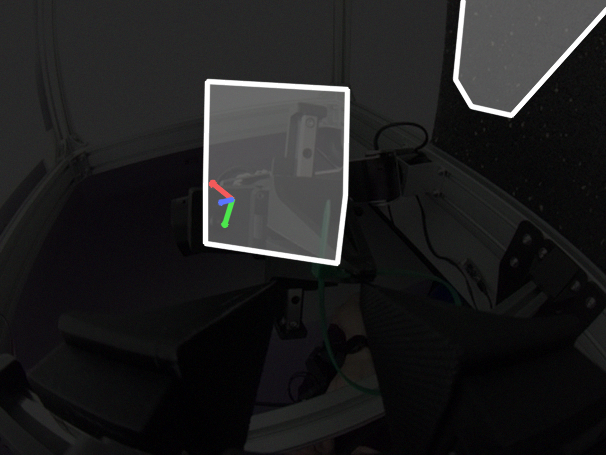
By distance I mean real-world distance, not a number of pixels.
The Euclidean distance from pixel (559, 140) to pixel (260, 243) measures 0.336 meters.
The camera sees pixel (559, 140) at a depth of 0.216 meters.
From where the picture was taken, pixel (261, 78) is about 0.654 meters away.
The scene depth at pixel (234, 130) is 0.663 meters.
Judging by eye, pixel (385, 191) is 0.393 meters from the camera.
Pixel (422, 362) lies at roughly 0.066 meters from the camera.
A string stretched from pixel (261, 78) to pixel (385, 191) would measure 0.473 meters.
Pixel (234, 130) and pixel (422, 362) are 0.686 meters apart.
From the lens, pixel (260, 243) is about 0.192 meters away.
